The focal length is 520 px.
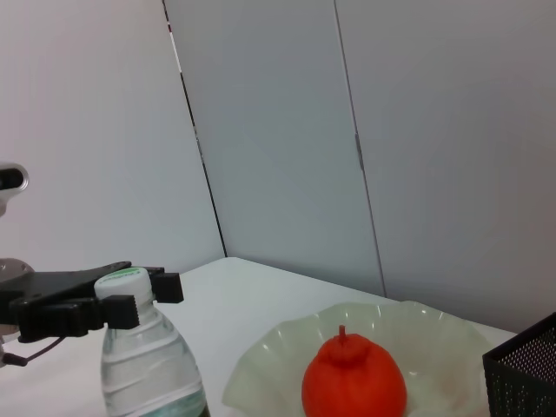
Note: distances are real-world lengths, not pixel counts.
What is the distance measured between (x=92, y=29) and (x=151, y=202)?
0.297 meters

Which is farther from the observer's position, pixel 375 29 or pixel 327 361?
pixel 375 29

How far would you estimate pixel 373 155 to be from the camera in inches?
25.85

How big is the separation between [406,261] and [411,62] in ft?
0.809

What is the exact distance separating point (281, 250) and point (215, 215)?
7.56 inches

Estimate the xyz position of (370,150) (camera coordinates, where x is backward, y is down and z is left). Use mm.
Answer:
(-659, -74, -109)

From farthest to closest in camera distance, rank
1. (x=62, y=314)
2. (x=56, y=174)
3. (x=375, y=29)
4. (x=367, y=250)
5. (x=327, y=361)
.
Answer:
(x=56, y=174) > (x=367, y=250) > (x=375, y=29) > (x=327, y=361) > (x=62, y=314)

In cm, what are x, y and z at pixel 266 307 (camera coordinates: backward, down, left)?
(-72.9, 13.5, 2.4)

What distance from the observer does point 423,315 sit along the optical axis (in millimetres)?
498

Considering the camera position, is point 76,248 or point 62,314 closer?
point 62,314

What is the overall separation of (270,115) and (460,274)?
1.185ft

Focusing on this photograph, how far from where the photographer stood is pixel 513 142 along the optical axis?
0.512 metres

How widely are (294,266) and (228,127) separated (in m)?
0.259

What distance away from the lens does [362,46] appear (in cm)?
61.9

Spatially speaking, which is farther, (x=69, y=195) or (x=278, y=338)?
(x=69, y=195)

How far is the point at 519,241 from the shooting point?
0.541 metres

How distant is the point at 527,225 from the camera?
528mm

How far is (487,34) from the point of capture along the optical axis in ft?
1.637

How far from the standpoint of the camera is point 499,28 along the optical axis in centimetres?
48.9

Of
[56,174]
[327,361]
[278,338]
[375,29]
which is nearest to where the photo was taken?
[327,361]

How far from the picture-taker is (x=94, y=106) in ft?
2.831

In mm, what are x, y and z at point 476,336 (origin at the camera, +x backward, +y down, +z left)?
(-438, 105, -159)

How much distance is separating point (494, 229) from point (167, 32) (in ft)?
2.176
